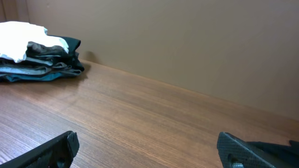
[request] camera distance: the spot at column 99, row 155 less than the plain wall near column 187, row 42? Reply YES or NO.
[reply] YES
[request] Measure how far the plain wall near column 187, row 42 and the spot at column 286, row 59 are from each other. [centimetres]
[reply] 31.2 centimetres
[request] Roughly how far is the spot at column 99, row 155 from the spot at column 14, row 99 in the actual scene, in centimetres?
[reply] ~31.3 centimetres
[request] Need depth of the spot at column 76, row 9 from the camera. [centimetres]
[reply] Approximately 70.2 centimetres.
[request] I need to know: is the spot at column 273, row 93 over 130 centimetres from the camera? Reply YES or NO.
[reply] NO
